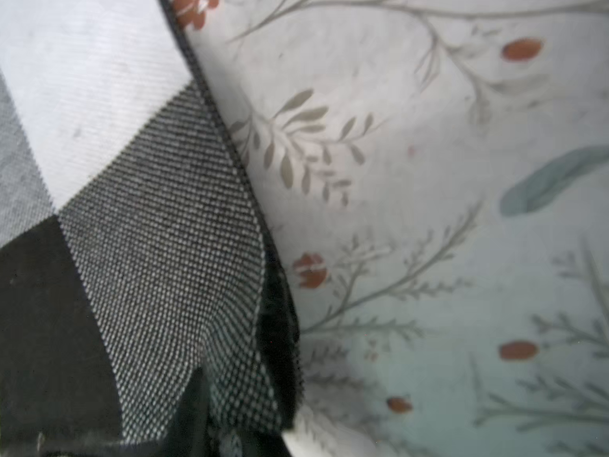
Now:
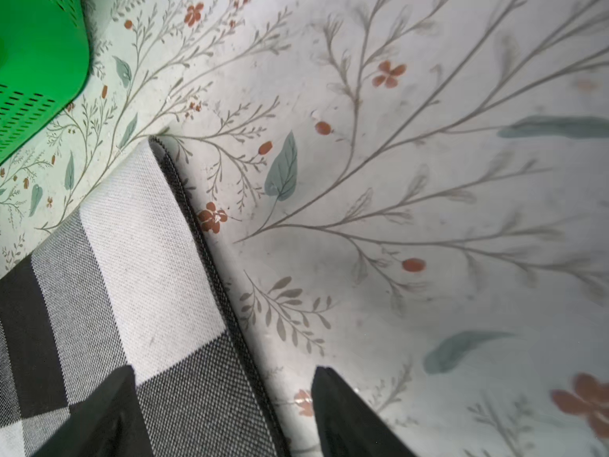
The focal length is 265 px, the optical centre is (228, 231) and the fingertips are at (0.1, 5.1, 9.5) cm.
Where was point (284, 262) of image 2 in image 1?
[305, 67]
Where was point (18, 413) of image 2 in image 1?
out of view
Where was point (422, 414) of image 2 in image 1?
[481, 272]
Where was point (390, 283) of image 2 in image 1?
[475, 83]
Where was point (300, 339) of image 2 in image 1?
[314, 183]
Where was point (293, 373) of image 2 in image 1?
[297, 233]
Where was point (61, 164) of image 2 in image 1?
out of view
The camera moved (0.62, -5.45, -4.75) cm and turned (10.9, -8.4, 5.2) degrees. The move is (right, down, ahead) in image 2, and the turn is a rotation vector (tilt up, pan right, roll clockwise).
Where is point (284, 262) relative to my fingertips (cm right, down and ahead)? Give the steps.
Same point in image 1: (305, 67)
Lens distortion: small
Without the rotation = (305, 67) rotated by (-10.9, 8.4, -5.2) degrees = (327, 117)
Disparity in y = 117 - 262 = -145 px
Pixels from centre = 117 - 231 = -114 px
Depth = (focal length * move down - pixels from centre * move ahead) / disparity = (265 * (-5.45) - (-114) * (-4.75)) / (-145) = (-1444.25 - 541.5) / (-145) = -1985.75 / (-145) = 13.7 cm
Right of the camera = (x - centre x) * depth / focal length = (284 - 228) * 13.7 / 265 = 2.9 cm
Down from the camera = (y - centre y) * depth / focal length = (262 - 231) * 13.7 / 265 = 1.6 cm
Offset = (right, down, depth) - fingertips = (2.9, 1.6, 13.7) - (0.1, 5.1, 9.5) = (2.8, -3.5, 4.2) cm
Between the fingers? no
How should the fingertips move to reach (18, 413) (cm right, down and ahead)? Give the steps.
Same point in image 1: out of view, so can't triangulate
Depth ≈ 23.7 cm
Right of the camera ≈ -18.7 cm
Down from the camera ≈ 15.2 cm
Offset = (right, down, depth) - fingertips = (-18.7, 15.2, 23.7) - (0.1, 5.1, 9.5) = (-18.8, 10.1, 14.2) cm
Between the fingers? no
